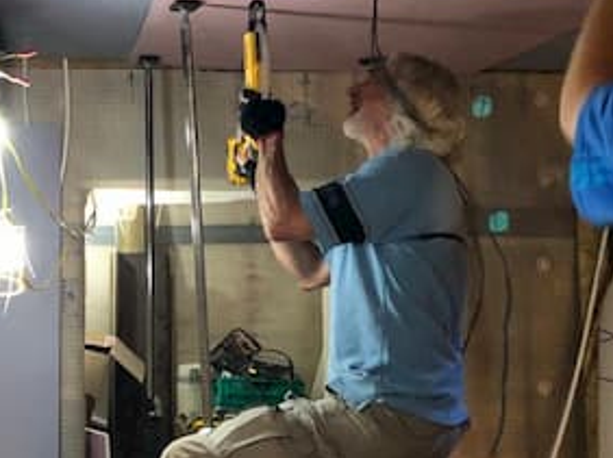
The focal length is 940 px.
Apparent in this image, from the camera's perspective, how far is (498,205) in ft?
11.9

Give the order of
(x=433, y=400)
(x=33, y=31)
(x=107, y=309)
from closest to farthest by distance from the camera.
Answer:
(x=433, y=400) < (x=33, y=31) < (x=107, y=309)

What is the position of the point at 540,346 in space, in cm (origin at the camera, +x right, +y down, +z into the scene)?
(88, 44, 363)

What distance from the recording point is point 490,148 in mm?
3632

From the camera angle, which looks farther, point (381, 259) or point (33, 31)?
point (33, 31)

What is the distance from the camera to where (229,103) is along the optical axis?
341 centimetres

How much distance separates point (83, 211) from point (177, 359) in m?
1.66

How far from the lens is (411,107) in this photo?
2434 mm

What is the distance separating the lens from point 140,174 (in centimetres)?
329

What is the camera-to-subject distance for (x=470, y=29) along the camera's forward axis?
9.70 feet

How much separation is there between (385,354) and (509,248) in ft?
5.27

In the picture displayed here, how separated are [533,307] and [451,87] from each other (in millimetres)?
1418

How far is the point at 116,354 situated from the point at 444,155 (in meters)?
2.31

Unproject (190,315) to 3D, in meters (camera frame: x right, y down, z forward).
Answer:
(-0.60, 0.44, 4.79)

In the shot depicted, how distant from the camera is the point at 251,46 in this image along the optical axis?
94.9 inches

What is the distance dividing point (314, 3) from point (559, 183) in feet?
4.81

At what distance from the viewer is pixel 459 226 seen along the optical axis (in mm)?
2297

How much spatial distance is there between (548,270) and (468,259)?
1383 mm

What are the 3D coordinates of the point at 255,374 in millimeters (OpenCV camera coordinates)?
(-251, 704, 4578)

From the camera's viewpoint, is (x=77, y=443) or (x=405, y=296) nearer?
(x=405, y=296)

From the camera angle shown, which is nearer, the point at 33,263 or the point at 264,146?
the point at 264,146

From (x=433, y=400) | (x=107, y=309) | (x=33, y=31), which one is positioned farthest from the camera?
(x=107, y=309)

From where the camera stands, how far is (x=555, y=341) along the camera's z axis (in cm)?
364
